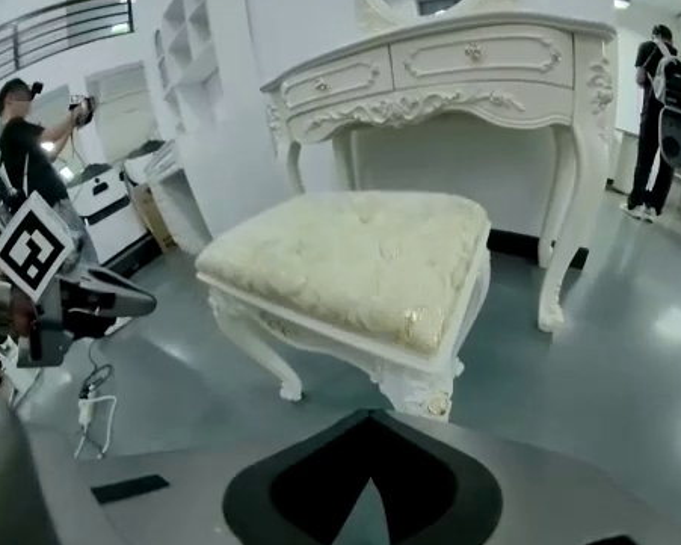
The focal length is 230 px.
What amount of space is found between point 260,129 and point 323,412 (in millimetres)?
1428

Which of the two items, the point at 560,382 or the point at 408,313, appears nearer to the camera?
the point at 408,313

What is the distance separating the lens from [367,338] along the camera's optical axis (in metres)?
0.16

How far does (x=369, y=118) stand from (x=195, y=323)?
0.96 m

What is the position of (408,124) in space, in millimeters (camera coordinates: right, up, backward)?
(158, 377, -511)

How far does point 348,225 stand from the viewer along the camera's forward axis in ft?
0.79

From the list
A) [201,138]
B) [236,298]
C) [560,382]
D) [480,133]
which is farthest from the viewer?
[201,138]

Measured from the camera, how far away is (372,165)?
103.3 centimetres

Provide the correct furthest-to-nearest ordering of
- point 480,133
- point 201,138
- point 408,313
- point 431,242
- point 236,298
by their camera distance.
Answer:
1. point 201,138
2. point 480,133
3. point 236,298
4. point 431,242
5. point 408,313

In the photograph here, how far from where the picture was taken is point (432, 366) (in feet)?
0.44

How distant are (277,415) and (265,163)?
1.31 metres

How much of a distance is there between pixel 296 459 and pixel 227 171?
140.0 cm

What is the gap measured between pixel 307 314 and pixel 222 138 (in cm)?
132.0

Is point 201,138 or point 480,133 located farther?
point 201,138

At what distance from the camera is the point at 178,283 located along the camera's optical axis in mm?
1227

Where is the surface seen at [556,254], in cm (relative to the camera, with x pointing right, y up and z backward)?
(51.6, 5.8, -40.8)

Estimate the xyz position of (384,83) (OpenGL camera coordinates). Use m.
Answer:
(0.090, 0.470, -0.480)

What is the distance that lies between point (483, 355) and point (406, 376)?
45.4 cm

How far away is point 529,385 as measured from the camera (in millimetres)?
371

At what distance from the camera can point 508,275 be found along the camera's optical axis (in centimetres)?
69.3

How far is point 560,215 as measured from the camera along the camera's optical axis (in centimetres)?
56.3

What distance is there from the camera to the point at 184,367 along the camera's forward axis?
0.69 meters

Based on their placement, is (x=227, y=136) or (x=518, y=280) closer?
(x=518, y=280)
